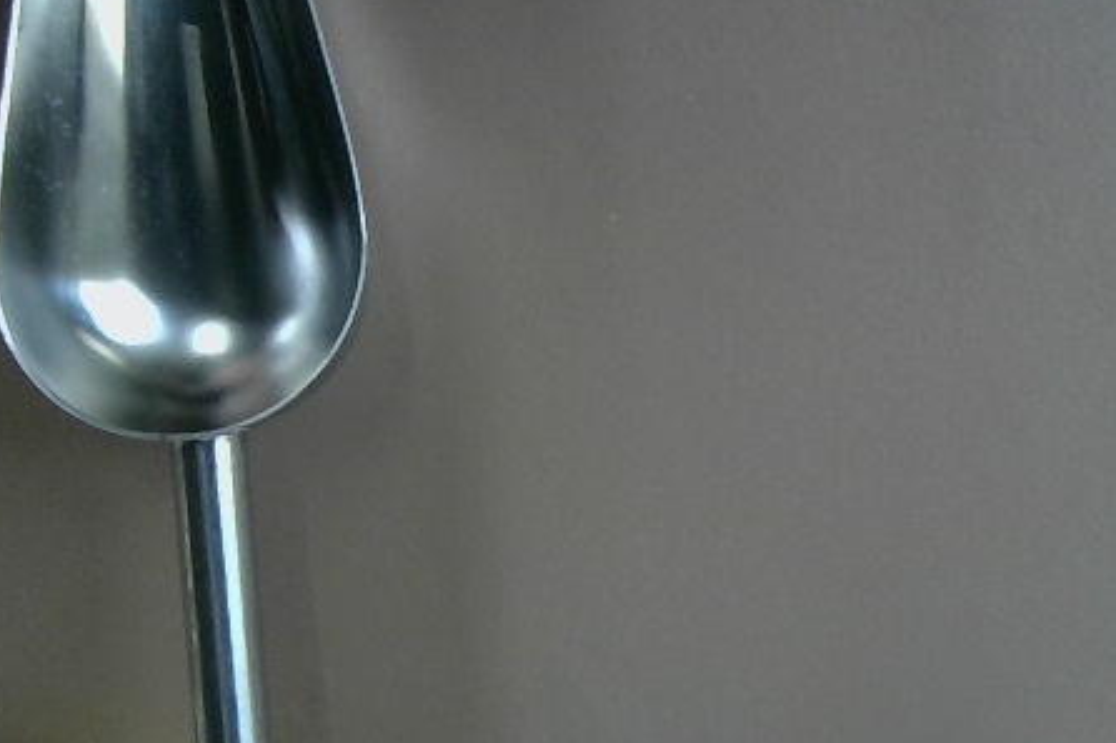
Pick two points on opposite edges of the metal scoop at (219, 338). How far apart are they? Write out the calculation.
Actual size ≈ 8.5 cm
Opposite edges: (6, 338), (344, 338)
Size in pixels = 344 − 6 = 338 px
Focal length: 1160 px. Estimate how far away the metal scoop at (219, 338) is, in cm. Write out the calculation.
Distance = focal length × actual size ÷ size in pixels = 1160 × 8.5 ÷ 338 = 29.2 cm
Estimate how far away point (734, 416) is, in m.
0.35
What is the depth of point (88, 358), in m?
0.30
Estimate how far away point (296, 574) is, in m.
0.35
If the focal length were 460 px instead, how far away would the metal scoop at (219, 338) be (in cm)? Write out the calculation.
Distance = focal length × actual size ÷ size in pixels = 460 × 8.5 ÷ 338 = 11.6 cm
